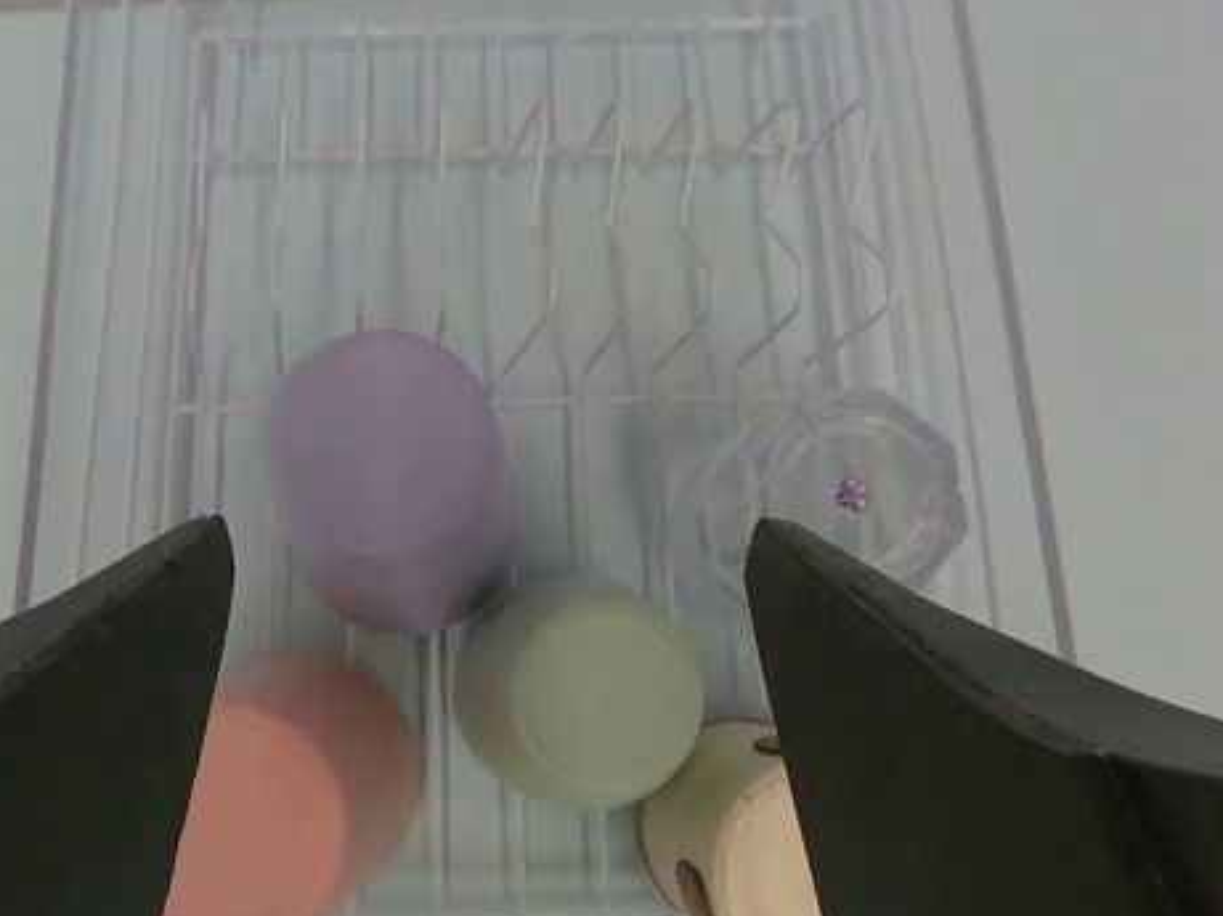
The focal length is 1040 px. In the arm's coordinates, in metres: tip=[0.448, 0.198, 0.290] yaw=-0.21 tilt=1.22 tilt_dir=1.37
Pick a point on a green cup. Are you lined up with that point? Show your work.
Green cup: pixel (574, 675)
Going straight down, the gripper lands at: (515, 651)
Gap right in the picture ~ 0.016 m
Gap up in the picture ~ -0.007 m
Picture right, in the arm's axes = (cos(yaw), sin(yaw)) = (cos(-0.21), sin(-0.21)) = (0.978, -0.208)
Picture up, in the arm's axes = (-sin(yaw), cos(yaw)) = (0.208, 0.978)
Move = gap right * picture right + gap up * picture up = 0.016 * (0.978, -0.208) + (-0.007) * (0.208, 0.978) = (0.014, -0.010) m
Target = tip + move = (0.448, 0.198) + (0.014, -0.010) = (0.462, 0.188) m
Length of the move = sqrt(0.014**2 + (-0.010)**2) = 0.017 m
Lined up (within 0.02 m)? 0.017 < 0.02, so yes
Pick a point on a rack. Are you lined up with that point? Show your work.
Rack: pixel (608, 144)
Going straight down, the gripper lands at: (515, 651)
Gap right in the picture ~ 0.041 m
Gap up in the picture ~ 0.232 m
Picture right, in the arm's axes = (cos(yaw), sin(yaw)) = (cos(-0.21), sin(-0.21)) = (0.978, -0.208)
Picture up, in the arm's axes = (-sin(yaw), cos(yaw)) = (0.208, 0.978)
Move = gap right * picture right + gap up * picture up = 0.041 * (0.978, -0.208) + 0.232 * (0.208, 0.978) = (0.088, 0.218) m
Target = tip + move = (0.448, 0.198) + (0.088, 0.218) = (0.536, 0.416) m
Length of the move = sqrt(0.088**2 + 0.218**2) = 0.235 m
Lined up (within 0.02 m)? 0.235 >= 0.02, so no
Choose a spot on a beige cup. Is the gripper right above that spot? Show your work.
Beige cup: pixel (722, 835)
Going straight down, the gripper lands at: (515, 651)
Gap right in the picture ~ 0.056 m
Gap up in the picture ~ -0.047 m
Picture right, in the arm's axes = (cos(yaw), sin(yaw)) = (cos(-0.21), sin(-0.21)) = (0.978, -0.208)
Picture up, in the arm's axes = (-sin(yaw), cos(yaw)) = (0.208, 0.978)
Move = gap right * picture right + gap up * picture up = 0.056 * (0.978, -0.208) + (-0.047) * (0.208, 0.978) = (0.045, -0.058) m
Target = tip + move = (0.448, 0.198) + (0.045, -0.058) = (0.493, 0.140) m
Length of the move = sqrt(0.045**2 + (-0.058)**2) = 0.073 m
Lined up (within 0.02 m)? 0.073 >= 0.02, so no
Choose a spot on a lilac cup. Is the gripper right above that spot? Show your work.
Lilac cup: pixel (386, 458)
Going straight down, the gripper lands at: (515, 651)
Gap right in the picture ~ -0.031 m
Gap up in the picture ~ 0.045 m
Picture right, in the arm's axes = (cos(yaw), sin(yaw)) = (cos(-0.21), sin(-0.21)) = (0.978, -0.208)
Picture up, in the arm's axes = (-sin(yaw), cos(yaw)) = (0.208, 0.978)
Move = gap right * picture right + gap up * picture up = -0.031 * (0.978, -0.208) + 0.045 * (0.208, 0.978) = (-0.021, 0.050) m
Target = tip + move = (0.448, 0.198) + (-0.021, 0.050) = (0.427, 0.248) m
Length of the move = sqrt((-0.021)**2 + 0.050**2) = 0.054 m
Lined up (within 0.02 m)? 0.054 >= 0.02, so no
